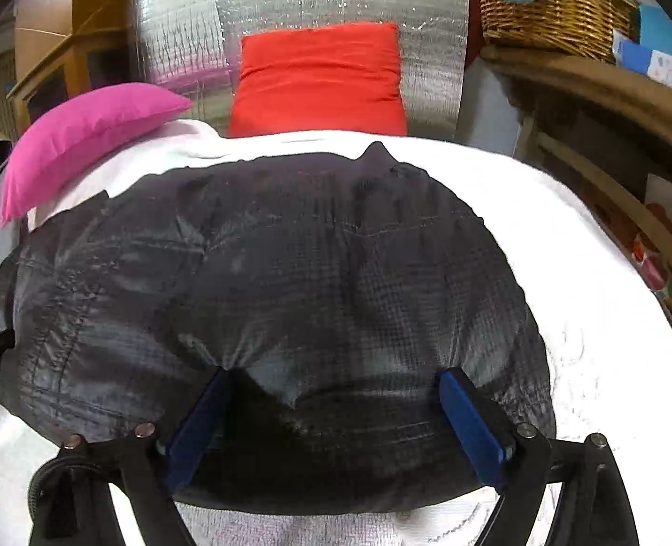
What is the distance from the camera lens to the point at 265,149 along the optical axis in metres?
0.433

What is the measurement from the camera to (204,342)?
4.72 inches

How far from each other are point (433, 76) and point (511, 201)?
1.724ft

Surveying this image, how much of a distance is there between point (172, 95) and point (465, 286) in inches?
21.56

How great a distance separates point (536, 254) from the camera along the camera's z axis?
23.9cm

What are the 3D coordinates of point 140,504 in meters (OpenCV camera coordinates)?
(-0.041, 0.048, 0.035)

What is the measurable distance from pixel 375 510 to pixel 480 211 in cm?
30.2

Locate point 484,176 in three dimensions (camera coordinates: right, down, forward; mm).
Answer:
(224, -148, 378)

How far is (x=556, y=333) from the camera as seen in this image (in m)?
0.171

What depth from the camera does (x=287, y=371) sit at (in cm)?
11.2

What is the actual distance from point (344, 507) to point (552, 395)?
151mm

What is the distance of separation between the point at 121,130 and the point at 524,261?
1.871 feet

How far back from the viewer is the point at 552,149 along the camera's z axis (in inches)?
23.44

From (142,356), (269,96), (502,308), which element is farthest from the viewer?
(269,96)

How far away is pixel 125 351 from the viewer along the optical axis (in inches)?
4.28

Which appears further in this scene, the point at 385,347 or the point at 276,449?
the point at 385,347

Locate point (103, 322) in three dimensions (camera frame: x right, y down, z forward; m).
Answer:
(-0.128, 0.025, 0.119)

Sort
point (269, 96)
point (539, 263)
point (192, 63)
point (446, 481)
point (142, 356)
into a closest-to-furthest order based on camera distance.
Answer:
point (446, 481)
point (142, 356)
point (539, 263)
point (269, 96)
point (192, 63)

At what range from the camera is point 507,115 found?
66.7cm

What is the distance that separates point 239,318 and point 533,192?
0.431 meters

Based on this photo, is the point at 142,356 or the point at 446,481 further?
the point at 142,356

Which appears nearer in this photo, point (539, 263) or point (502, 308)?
point (502, 308)

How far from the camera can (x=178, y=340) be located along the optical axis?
4.67 inches
